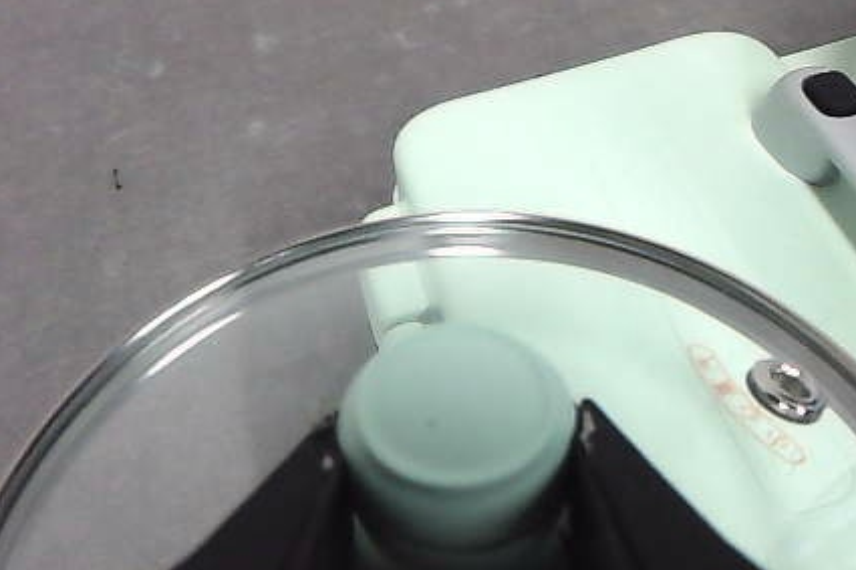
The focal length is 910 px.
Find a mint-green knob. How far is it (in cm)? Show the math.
Position in the image: (456, 419)
Endpoints: (408, 543), (492, 334)
Apparent span = sqrt((492 - 408)**2 + (543 - 334)**2) = 225 px
Actual span ~ 2.9 cm
Depth = focal length * actual span / apparent span = 910 * 2.9 / 225 = 11.7 cm
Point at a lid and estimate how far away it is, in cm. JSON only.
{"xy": [532, 317], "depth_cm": 19.7}
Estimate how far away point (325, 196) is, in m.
0.464
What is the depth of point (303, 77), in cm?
52.1
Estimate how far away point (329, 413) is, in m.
0.178
